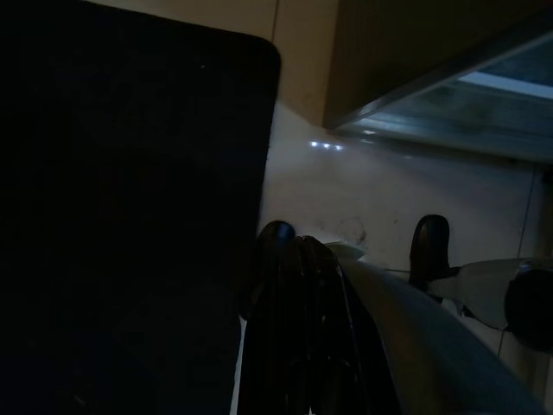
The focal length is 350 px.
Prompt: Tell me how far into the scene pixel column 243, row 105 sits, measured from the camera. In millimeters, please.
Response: 571 mm

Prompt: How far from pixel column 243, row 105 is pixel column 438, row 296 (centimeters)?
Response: 48.4 cm

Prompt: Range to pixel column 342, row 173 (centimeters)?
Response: 61.1 cm

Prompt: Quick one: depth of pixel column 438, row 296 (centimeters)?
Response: 62.0 cm

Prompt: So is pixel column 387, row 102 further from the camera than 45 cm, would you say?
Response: no

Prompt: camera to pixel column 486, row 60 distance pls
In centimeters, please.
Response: 21.6 cm

